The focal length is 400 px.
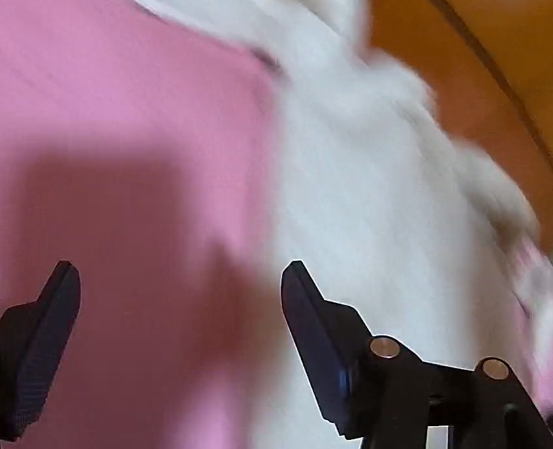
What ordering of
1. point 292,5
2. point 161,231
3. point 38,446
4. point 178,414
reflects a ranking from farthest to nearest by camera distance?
point 292,5 → point 161,231 → point 178,414 → point 38,446

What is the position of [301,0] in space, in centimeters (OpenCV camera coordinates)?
(3.6, -22.5, 37.0)

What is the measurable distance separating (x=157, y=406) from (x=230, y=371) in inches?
1.67

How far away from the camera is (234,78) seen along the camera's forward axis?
0.287m

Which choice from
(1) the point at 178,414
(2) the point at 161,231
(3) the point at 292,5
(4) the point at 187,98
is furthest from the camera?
(3) the point at 292,5

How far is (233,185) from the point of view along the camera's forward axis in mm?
237

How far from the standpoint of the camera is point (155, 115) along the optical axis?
21.9cm

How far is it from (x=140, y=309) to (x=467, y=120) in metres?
0.758

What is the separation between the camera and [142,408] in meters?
0.150

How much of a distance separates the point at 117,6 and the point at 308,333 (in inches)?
10.14

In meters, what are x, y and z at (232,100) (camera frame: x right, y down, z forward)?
(-0.029, -0.087, 0.272)

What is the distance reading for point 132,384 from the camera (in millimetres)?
151

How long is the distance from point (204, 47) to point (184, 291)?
0.192m

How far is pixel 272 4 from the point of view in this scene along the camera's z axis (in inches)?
14.22

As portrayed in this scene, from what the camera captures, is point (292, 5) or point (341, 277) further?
point (292, 5)

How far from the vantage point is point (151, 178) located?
0.199 m

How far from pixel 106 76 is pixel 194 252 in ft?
0.373

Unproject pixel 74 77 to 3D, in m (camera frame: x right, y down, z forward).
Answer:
(-0.108, -0.079, 0.189)

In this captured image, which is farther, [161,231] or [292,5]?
[292,5]

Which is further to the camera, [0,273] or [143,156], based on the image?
[143,156]

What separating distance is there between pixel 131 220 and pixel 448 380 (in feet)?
0.499

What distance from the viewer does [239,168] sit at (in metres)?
0.247

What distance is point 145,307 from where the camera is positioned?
170 millimetres
